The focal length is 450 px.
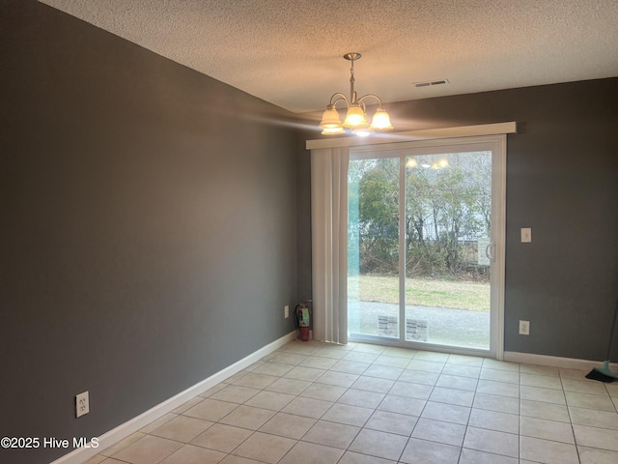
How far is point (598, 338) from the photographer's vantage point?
368 cm

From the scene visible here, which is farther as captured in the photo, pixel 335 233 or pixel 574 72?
pixel 335 233

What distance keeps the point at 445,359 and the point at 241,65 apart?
3.02 meters

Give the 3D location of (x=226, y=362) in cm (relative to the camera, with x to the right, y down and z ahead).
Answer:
(-67, 106, 366)

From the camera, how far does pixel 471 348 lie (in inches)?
164

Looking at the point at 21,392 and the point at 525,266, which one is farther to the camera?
the point at 525,266

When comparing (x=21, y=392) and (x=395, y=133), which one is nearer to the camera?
(x=21, y=392)

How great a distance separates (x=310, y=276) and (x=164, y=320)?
1.99 m

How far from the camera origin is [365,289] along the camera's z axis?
4602mm

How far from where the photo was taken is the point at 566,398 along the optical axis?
10.4 feet

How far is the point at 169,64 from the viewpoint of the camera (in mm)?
3051

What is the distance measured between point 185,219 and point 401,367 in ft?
7.15

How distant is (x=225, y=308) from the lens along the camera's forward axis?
3.65 m

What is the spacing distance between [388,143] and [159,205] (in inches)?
91.7

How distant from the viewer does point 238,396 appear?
3281 mm

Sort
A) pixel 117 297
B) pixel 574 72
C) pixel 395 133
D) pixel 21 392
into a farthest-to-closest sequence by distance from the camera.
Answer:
pixel 395 133 > pixel 574 72 > pixel 117 297 > pixel 21 392

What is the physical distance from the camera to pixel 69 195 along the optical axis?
2.36 metres

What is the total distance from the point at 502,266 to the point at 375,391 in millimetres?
1606

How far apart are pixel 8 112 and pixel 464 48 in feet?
8.51

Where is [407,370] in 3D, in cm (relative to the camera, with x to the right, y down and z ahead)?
(82, 116, 379)

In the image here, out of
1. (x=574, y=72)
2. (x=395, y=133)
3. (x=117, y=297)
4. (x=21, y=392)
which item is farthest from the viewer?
(x=395, y=133)

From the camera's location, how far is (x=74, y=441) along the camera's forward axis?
240 centimetres

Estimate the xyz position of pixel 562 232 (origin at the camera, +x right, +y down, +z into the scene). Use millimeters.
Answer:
(2104, 4, 3746)
